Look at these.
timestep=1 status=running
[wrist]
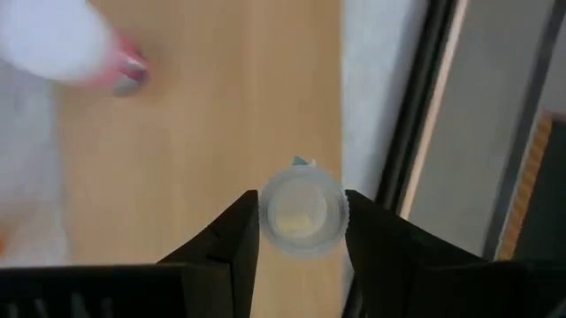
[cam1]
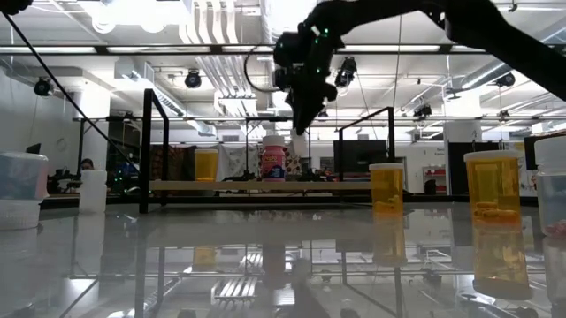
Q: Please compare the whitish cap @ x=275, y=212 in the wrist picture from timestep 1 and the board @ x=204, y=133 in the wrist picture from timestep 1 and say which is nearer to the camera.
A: The whitish cap
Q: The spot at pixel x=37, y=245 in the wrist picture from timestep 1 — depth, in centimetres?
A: 24 cm
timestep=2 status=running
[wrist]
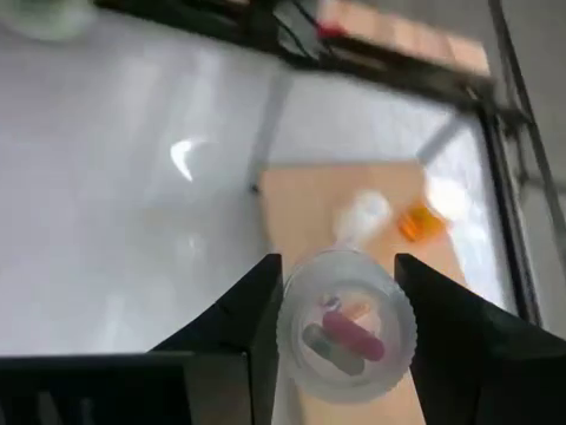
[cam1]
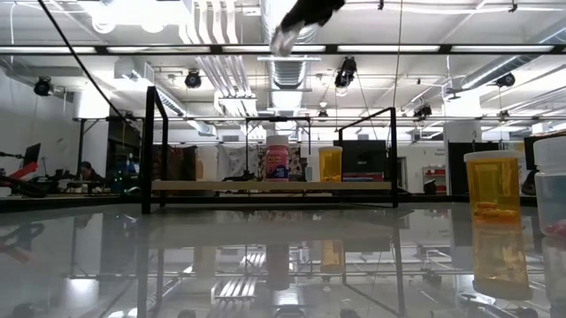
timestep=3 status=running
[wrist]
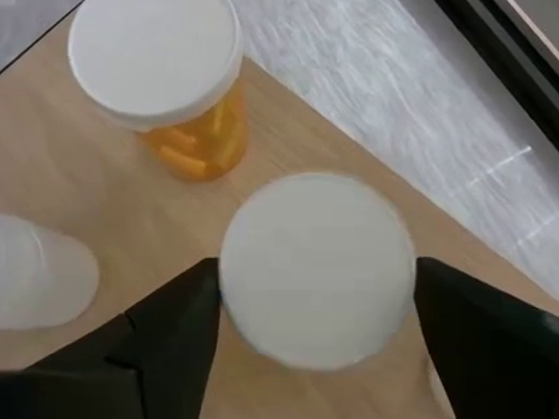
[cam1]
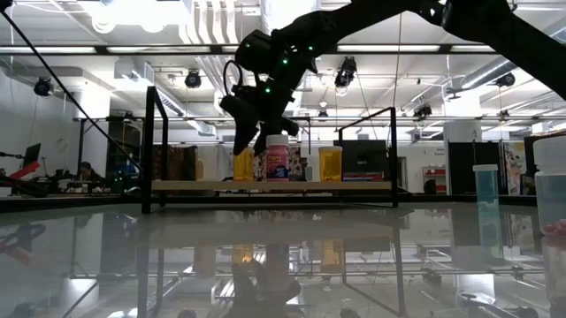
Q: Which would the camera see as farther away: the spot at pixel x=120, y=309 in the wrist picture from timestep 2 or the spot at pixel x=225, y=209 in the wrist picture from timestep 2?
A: The spot at pixel x=225, y=209 in the wrist picture from timestep 2
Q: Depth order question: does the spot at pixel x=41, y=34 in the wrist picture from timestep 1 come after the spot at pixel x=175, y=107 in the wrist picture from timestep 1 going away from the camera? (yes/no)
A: No
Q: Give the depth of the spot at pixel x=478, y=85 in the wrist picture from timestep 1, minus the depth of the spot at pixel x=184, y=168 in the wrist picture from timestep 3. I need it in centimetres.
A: 14 cm
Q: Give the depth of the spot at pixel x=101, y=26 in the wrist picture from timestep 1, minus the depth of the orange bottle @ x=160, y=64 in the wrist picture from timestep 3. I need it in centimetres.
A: 2 cm
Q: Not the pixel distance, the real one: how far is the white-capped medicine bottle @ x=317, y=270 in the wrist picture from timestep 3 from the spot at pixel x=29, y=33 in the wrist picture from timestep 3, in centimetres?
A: 24 cm
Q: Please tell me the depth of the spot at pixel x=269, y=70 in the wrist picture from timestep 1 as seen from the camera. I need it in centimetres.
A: 21 cm
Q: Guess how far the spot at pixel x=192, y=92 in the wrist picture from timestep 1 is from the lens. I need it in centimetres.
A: 20 cm
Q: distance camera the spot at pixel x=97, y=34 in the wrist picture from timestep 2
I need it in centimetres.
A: 49 cm
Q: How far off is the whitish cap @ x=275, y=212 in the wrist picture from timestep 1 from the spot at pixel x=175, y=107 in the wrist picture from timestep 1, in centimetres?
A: 14 cm
